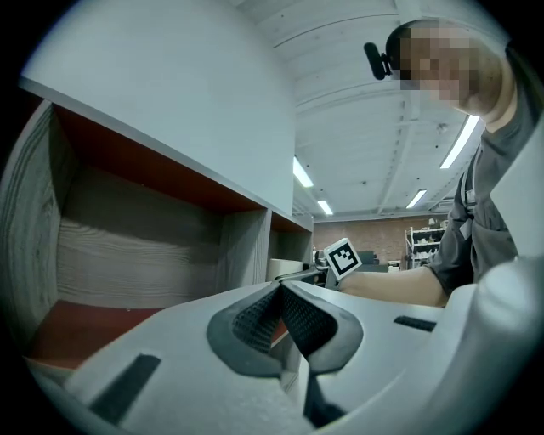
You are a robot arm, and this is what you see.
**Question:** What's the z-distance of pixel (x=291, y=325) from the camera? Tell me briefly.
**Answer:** The depth of pixel (x=291, y=325) is 82 mm.

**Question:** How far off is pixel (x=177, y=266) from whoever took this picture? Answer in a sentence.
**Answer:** Seen from the camera, pixel (x=177, y=266) lies at a depth of 207 mm.

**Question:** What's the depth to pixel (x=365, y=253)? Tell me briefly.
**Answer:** Along the camera's viewing axis, pixel (x=365, y=253) is 1865 mm out.

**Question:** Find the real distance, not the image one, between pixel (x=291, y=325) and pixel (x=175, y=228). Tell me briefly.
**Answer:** Between pixel (x=291, y=325) and pixel (x=175, y=228), the distance is 250 mm.

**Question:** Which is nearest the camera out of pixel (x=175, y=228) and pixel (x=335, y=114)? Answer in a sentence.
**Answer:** From the camera's viewpoint, the closer of pixel (x=175, y=228) and pixel (x=335, y=114) is pixel (x=175, y=228).

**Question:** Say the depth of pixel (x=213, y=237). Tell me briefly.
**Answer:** The picture puts pixel (x=213, y=237) at a depth of 280 mm.

